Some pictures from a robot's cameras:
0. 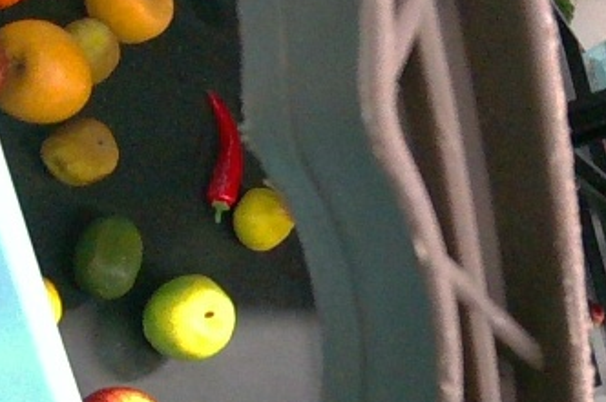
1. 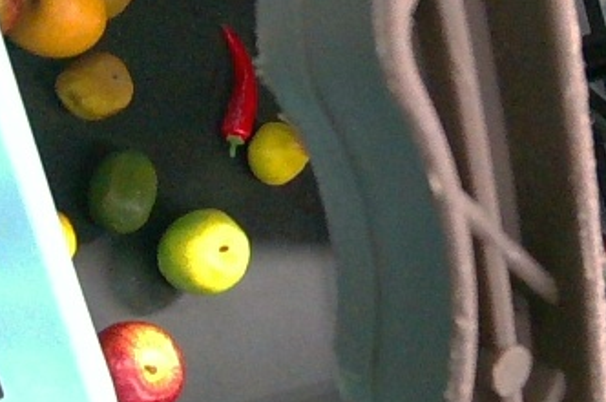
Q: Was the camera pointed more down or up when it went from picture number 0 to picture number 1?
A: down
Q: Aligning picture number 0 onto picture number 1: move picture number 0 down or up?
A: up
